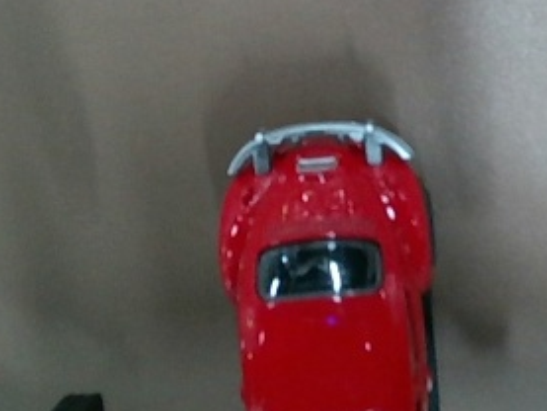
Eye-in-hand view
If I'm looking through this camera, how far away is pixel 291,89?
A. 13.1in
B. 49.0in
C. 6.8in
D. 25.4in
C
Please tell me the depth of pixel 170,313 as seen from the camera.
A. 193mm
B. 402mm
A
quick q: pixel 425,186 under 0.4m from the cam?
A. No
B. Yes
B
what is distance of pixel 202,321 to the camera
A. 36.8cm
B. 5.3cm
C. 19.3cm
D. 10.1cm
C
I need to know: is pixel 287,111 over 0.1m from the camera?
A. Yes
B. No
A
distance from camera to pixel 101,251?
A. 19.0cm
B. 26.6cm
A
